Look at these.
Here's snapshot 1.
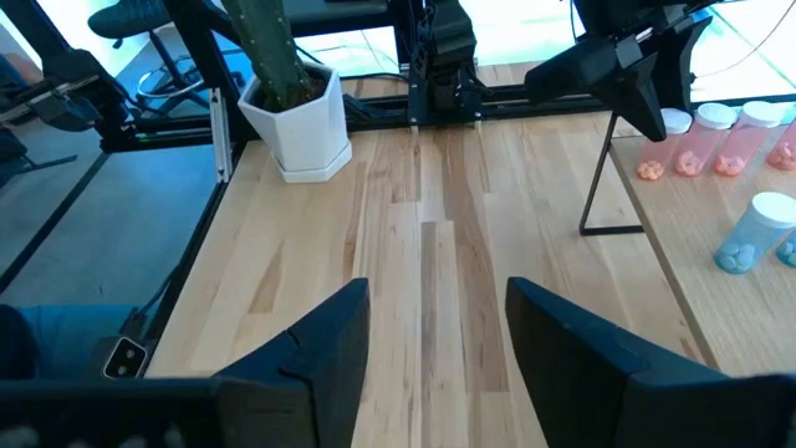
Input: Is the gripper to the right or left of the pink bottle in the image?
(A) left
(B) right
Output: A
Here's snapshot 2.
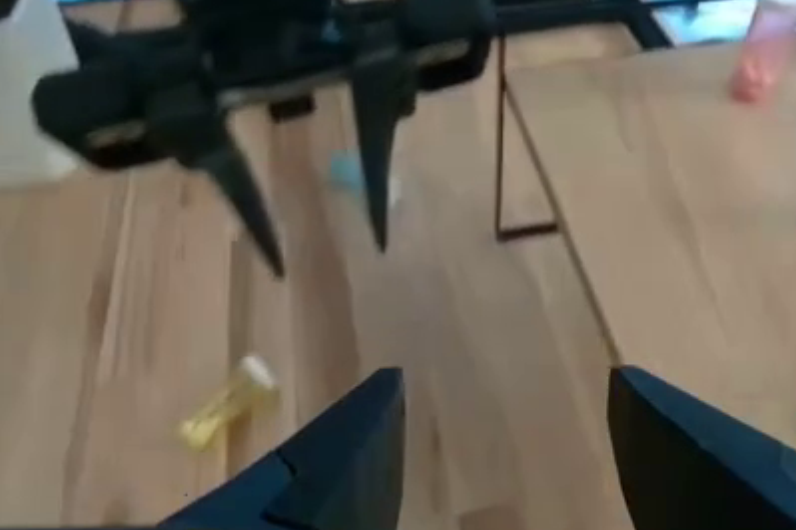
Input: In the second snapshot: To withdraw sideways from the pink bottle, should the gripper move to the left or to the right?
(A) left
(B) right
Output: A
